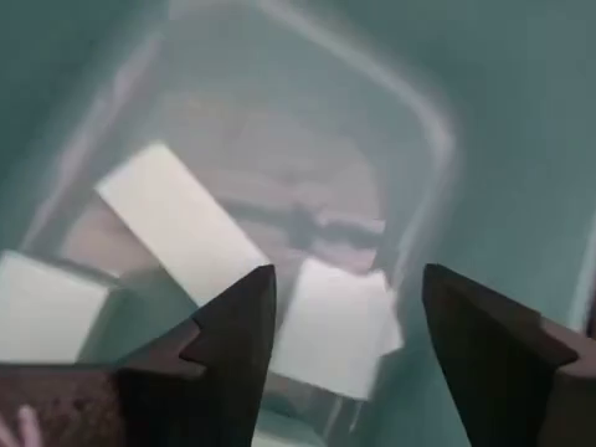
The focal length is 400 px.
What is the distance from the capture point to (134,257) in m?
0.15

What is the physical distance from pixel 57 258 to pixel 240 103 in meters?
0.09

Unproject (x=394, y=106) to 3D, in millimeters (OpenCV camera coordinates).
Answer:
(47, -57, 194)

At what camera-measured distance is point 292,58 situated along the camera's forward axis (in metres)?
0.18

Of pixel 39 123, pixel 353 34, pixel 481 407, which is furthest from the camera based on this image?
pixel 353 34

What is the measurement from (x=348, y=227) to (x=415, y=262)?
1.39 inches

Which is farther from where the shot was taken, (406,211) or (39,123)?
(406,211)

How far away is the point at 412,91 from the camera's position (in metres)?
0.19

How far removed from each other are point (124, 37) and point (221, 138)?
0.05m

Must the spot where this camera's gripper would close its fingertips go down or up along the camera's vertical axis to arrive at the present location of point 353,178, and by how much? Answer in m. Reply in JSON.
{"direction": "up", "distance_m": 0.038}

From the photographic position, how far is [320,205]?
0.574 ft

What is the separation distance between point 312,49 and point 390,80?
0.132ft

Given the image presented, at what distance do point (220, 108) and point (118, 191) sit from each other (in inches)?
2.23

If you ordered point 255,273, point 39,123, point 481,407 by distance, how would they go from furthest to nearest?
1. point 39,123
2. point 255,273
3. point 481,407

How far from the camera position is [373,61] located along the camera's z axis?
0.19 m

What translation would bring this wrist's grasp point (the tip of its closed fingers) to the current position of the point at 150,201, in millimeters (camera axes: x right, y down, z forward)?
(-63, -25, 30)

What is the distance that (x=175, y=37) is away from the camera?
168 mm

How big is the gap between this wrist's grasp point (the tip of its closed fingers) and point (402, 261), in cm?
8.1

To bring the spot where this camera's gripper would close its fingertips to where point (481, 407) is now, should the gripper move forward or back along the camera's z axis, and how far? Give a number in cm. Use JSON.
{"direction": "back", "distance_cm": 3.6}

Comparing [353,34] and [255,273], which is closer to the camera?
[255,273]

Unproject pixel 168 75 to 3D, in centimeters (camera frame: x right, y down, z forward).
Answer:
(-5.3, -6.1, 16.4)

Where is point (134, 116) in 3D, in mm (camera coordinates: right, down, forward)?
(-64, -42, 157)

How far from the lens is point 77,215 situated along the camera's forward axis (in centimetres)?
14.6

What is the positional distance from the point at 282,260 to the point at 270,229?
0.01m

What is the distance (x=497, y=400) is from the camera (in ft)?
0.22

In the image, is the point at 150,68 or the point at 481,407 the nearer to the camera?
the point at 481,407

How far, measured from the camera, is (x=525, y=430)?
6.1 cm
